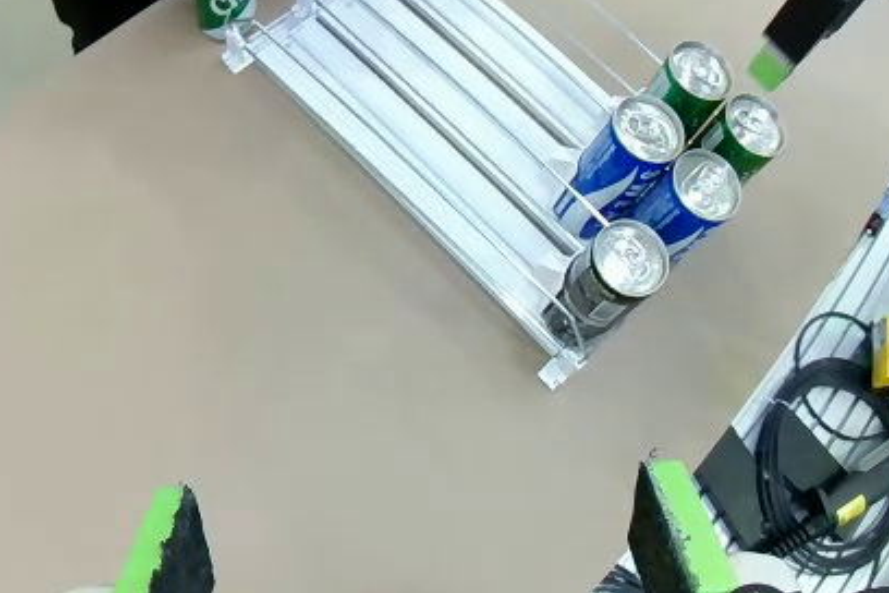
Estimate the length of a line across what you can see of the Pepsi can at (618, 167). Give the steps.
Real span ≈ 4.8 cm
Endpoints: (589, 147), (646, 187)
Span in the image = √((646 − 589)² + (187 − 147)²) = 70 px
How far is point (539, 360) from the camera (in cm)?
58.5
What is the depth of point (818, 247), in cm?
64.5
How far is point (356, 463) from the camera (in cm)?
54.7
